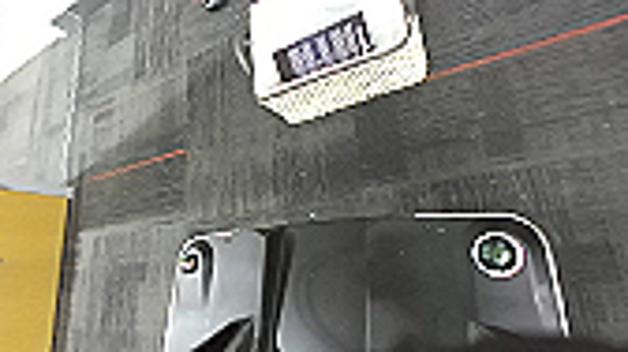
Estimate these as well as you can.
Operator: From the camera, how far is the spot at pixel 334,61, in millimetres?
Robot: 792 millimetres
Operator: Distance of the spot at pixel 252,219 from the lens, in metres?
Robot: 0.96 metres
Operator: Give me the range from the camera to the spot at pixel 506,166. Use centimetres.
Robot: 66 centimetres
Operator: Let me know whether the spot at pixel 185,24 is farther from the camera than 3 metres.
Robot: no
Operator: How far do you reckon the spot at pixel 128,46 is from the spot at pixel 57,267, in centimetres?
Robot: 103 centimetres
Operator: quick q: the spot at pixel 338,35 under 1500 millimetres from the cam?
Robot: yes
